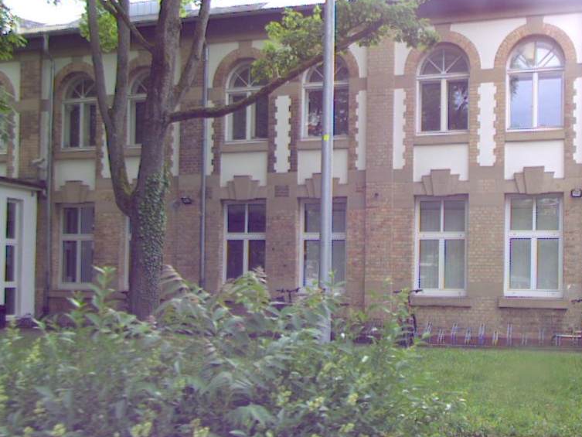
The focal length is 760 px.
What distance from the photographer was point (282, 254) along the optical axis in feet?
62.0

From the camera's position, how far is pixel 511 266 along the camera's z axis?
17493 millimetres

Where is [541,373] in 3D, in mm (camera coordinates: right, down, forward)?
(3008, 1780, 8911)

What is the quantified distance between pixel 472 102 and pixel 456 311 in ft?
15.2

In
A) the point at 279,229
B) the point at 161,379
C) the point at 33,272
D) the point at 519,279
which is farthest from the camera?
the point at 33,272

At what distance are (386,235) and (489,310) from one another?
2.92m

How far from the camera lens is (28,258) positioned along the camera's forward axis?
21.2 meters

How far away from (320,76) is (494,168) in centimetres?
1156

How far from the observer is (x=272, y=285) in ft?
61.9

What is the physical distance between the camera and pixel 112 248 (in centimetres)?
2054

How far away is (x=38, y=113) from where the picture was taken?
21.7 m

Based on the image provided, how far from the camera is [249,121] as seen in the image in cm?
2000

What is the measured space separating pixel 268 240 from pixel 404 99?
469 cm

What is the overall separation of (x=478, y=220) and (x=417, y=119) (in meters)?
5.83

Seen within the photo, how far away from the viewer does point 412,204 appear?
59.4 ft

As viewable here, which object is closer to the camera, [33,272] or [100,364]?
[100,364]

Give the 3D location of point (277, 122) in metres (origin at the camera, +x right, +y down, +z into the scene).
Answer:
(-0.30, -2.28, 19.13)

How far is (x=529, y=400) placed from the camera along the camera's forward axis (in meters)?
7.44

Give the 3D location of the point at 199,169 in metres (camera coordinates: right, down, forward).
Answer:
(-2.32, -1.18, 19.63)

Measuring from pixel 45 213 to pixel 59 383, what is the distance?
45.4 feet

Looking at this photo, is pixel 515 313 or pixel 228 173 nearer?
pixel 515 313

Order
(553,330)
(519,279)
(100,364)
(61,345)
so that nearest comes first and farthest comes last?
1. (100,364)
2. (61,345)
3. (553,330)
4. (519,279)

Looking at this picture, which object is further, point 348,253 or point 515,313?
point 348,253
